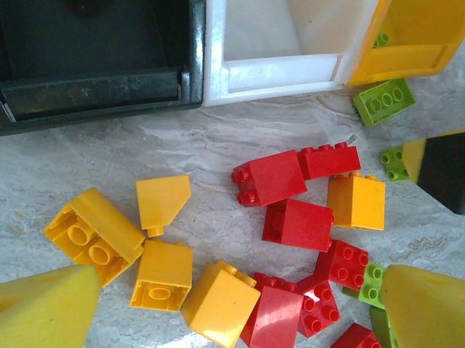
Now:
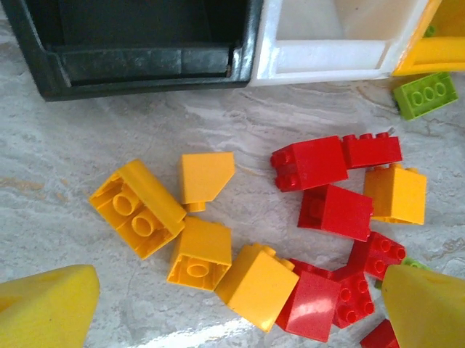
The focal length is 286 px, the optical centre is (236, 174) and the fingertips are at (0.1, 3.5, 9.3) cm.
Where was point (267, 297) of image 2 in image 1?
[228, 315]
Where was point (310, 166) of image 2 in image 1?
[268, 182]
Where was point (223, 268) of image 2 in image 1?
[184, 290]
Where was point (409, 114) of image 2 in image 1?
[368, 121]
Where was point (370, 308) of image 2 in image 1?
[334, 316]
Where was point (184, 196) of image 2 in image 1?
[141, 223]
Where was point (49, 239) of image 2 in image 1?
[6, 273]
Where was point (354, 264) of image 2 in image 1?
[320, 273]
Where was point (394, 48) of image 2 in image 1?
[346, 60]
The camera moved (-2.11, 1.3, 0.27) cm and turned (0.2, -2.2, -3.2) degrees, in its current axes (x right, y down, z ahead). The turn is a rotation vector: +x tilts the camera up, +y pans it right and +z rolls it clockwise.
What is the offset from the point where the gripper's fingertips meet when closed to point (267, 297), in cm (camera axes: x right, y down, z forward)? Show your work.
In image 1: (228, 315)
Lens distortion: small
Corrected for the turn = (228, 315) rotated by (-0.2, 2.2, 3.2) degrees = (231, 316)
Parallax in x = 231 - 267 = -36 px
Pixels from centre = 231 - 236 = -5 px
Depth = (focal length × move right - pixels from centre × move ahead) / parallax = (286 × (-2.11) - (-5) × 0.27) / (-36) = (-603.46 - (-1.35)) / (-36) = -602.11 / (-36) = 16.7 cm
Right of the camera = (x - centre x) × depth / focal length = (267 - 236) × 16.7 / 286 = 1.8 cm
Down from the camera = (y - centre y) × depth / focal length = (297 - 174) × 16.7 / 286 = 7.2 cm
Offset = (right, down, depth) - fingertips = (1.8, 7.2, 16.7) - (0.1, 3.5, 9.3) = (1.7, 3.7, 7.4) cm
Would closing now pinch that exact spot? no
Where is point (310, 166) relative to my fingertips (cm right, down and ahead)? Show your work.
In image 1: (268, 182)
Lens distortion: small
Corrected for the turn = (268, 182) rotated by (-0.2, 2.2, 3.2) degrees = (279, 185)
Parallax in x = 279 - 310 = -31 px
Pixels from centre = 279 - 236 = 43 px
Depth = (focal length × move right - pixels from centre × move ahead) / parallax = (286 × (-2.11) - 43 × 0.27) / (-31) = (-603.46 - 11.61) / (-31) = -615.07 / (-31) = 19.8 cm
Right of the camera = (x - centre x) × depth / focal length = (310 - 236) × 19.8 / 286 = 5.1 cm
Down from the camera = (y - centre y) × depth / focal length = (166 - 174) × 19.8 / 286 = -0.6 cm
Offset = (right, down, depth) - fingertips = (5.1, -0.6, 19.8) - (0.1, 3.5, 9.3) = (5.0, -4.1, 10.5) cm
Would closing now pinch that exact spot? no
